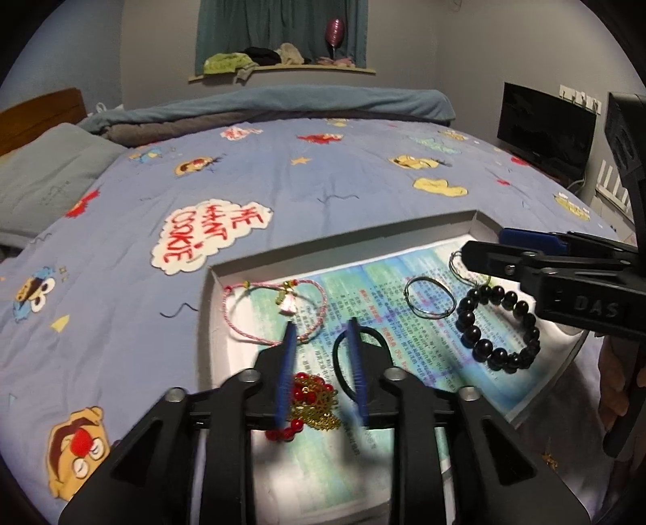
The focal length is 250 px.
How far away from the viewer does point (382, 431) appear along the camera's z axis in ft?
0.398

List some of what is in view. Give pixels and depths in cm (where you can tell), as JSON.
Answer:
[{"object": "black hair tie", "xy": [337, 363]}, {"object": "pink cord bracelet", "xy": [274, 311]}, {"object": "tray", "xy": [343, 238], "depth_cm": 21.5}]

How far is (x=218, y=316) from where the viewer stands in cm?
17.3

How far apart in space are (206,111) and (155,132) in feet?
0.751

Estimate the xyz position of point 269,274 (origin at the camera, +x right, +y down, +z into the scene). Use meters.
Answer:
(-0.045, 0.006, 0.207)

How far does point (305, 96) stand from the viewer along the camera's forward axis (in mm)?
877

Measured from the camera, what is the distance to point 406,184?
376mm

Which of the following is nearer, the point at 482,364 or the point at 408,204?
the point at 482,364

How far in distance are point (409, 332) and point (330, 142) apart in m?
0.555

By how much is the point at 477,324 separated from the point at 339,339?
116mm

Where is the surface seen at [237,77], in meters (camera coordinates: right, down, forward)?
(-0.696, -1.543, 1.505)

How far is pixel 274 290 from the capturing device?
0.208 metres

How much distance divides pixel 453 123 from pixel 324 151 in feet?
6.445

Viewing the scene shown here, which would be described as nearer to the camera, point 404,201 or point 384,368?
point 384,368

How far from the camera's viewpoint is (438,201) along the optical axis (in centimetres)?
33.4

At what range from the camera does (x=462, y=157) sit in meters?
0.547

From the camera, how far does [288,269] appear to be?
0.212 meters

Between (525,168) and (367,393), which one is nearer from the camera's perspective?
(367,393)
